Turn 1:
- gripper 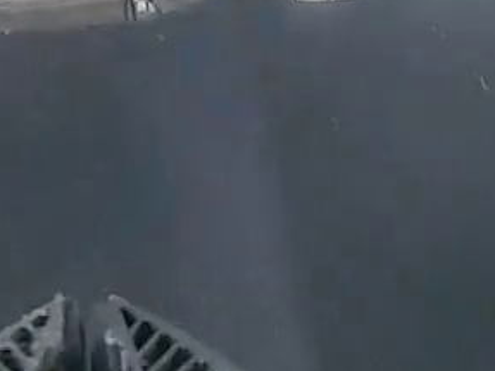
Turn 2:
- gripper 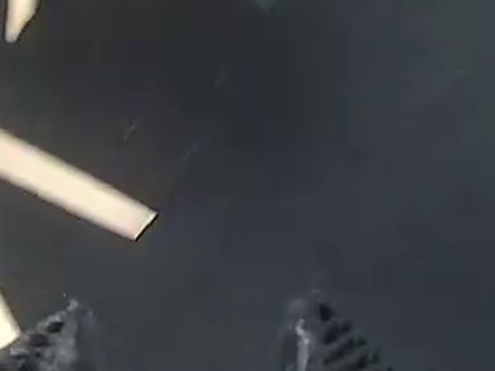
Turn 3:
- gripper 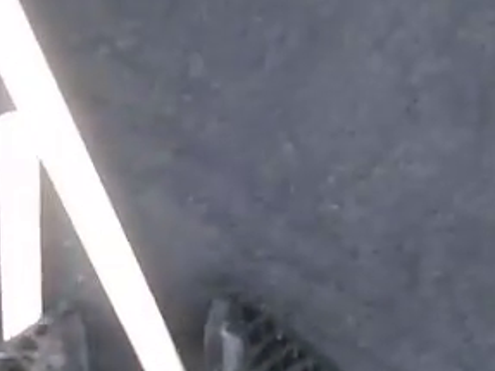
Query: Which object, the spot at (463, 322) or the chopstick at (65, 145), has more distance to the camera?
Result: the spot at (463, 322)
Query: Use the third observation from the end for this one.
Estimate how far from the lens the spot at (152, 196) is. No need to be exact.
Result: 33cm
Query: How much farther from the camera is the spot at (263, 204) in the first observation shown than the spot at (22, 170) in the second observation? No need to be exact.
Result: 6cm
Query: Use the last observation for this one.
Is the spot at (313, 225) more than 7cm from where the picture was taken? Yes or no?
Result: yes
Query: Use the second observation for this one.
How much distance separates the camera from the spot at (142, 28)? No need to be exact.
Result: 29cm
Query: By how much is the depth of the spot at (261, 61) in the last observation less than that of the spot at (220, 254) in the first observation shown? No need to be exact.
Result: 20cm
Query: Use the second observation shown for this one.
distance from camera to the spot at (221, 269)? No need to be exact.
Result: 30cm
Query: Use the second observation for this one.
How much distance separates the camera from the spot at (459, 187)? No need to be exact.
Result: 33cm
